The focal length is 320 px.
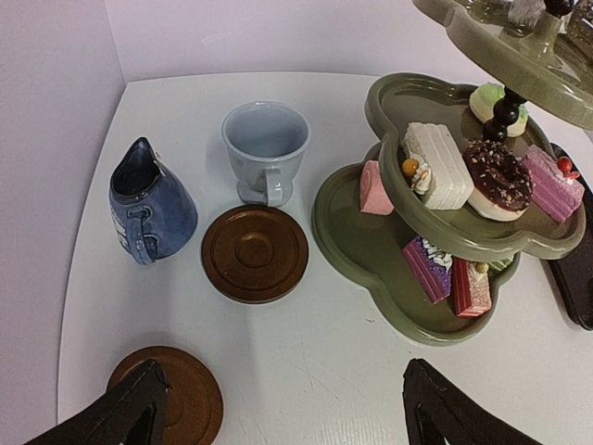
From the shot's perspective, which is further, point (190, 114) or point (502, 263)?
point (190, 114)

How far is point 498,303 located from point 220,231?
1.096ft

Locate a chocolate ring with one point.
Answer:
(498, 175)

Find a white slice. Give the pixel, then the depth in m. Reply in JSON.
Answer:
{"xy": [439, 165], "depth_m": 0.197}

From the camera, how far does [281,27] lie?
18.35 inches

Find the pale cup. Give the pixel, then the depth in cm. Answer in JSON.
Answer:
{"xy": [266, 143], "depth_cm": 33.9}

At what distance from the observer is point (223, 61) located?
0.506 meters

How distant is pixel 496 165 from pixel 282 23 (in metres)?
0.420

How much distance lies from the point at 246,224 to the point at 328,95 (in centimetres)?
28.2

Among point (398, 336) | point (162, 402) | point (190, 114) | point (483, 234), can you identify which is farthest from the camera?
point (190, 114)

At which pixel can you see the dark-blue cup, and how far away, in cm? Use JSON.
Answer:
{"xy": [148, 199], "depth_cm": 25.9}

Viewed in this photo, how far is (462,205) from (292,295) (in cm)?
17.9

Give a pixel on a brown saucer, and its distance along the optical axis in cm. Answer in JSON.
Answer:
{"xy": [190, 398], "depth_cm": 23.4}

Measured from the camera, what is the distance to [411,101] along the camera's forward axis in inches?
11.19

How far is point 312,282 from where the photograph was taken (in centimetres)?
31.3

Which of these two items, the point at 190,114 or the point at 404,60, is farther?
the point at 404,60

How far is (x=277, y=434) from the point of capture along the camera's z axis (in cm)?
23.0

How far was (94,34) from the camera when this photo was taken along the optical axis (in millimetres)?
349

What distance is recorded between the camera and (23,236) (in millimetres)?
218

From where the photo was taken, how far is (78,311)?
26.9cm

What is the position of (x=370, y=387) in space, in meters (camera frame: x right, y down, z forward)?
(0.077, 0.160, 0.258)

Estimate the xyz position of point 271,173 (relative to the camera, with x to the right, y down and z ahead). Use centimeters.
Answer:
(-1.5, -3.8, 27.7)
